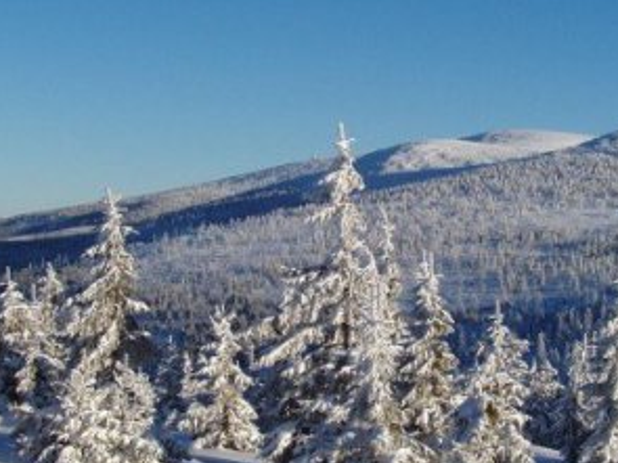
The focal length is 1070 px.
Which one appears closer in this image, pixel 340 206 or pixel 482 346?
pixel 340 206

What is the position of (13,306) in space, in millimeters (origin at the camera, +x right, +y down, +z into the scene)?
(-11485, 2960, 42575)

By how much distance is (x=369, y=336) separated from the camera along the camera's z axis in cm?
2628

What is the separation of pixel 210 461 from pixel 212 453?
278cm

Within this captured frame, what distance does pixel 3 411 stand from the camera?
149 feet

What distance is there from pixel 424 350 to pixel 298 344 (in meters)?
4.84

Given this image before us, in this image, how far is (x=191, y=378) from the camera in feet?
190

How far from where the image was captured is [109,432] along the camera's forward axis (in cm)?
3414

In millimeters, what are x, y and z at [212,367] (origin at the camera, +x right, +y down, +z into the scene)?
(-4318, 6151, 48556)

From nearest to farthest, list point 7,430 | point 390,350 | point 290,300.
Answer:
1. point 390,350
2. point 290,300
3. point 7,430

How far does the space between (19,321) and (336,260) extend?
17.2 metres

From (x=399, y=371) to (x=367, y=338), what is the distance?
8.04m

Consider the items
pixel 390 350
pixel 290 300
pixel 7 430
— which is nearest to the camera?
pixel 390 350

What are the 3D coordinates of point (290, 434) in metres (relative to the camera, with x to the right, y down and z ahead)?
(-0.56, 6.12, 32.18)

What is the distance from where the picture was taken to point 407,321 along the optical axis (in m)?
35.6

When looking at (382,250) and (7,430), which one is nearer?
(382,250)

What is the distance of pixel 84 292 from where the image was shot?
117 feet

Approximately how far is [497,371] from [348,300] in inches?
348

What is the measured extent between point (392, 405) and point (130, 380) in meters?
13.9

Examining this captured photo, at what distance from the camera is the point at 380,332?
26.3 meters

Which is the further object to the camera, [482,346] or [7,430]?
[7,430]

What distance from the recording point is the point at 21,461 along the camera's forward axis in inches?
1434

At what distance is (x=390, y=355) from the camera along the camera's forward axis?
26.5 metres
